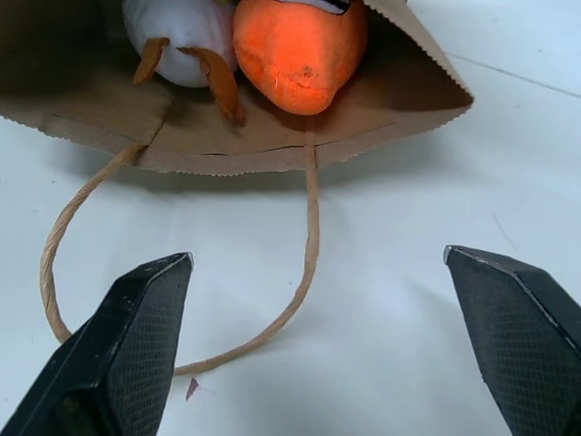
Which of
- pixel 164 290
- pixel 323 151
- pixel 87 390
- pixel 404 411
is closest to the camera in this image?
pixel 87 390

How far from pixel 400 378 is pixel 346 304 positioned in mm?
30

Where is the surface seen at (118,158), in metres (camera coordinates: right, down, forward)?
(-0.071, -0.025, 0.162)

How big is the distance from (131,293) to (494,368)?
7.3 centimetres

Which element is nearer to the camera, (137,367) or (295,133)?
(137,367)

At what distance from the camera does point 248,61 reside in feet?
0.564

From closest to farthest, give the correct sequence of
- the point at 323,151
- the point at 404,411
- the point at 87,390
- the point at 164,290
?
the point at 87,390 < the point at 164,290 < the point at 404,411 < the point at 323,151

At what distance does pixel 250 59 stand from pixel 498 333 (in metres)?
0.143

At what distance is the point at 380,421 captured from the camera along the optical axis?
12.1 centimetres

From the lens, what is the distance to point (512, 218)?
6.69 inches

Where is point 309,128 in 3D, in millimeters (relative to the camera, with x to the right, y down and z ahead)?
(8, -40, 177)

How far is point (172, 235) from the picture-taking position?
171 millimetres

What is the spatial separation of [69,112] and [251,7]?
9.1cm

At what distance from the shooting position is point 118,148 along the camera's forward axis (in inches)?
6.50

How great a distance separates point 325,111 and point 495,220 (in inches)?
3.44

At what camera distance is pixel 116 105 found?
179 mm

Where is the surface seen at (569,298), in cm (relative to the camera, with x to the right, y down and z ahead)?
(4.9, 1.4, 7.0)

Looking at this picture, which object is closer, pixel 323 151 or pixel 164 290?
pixel 164 290

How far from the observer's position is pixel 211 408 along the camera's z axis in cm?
12.4

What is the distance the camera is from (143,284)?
0.245 feet

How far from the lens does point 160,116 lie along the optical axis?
0.182 metres

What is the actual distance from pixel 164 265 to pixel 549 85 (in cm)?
24.4

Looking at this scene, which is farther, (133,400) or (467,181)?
(467,181)
